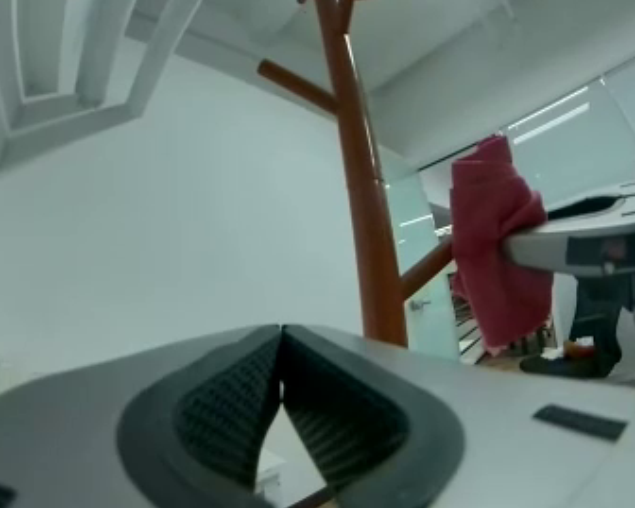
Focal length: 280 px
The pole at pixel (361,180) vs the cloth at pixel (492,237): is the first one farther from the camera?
yes
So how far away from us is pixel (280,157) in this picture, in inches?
66.5 in.
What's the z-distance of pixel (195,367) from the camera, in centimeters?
Pixel (195,367) sits about 7.4 cm away.
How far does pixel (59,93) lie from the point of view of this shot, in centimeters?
The camera is 70.8 cm from pixel (59,93).
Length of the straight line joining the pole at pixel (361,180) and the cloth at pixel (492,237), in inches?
The distance is about 4.4 in.
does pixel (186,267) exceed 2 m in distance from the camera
no
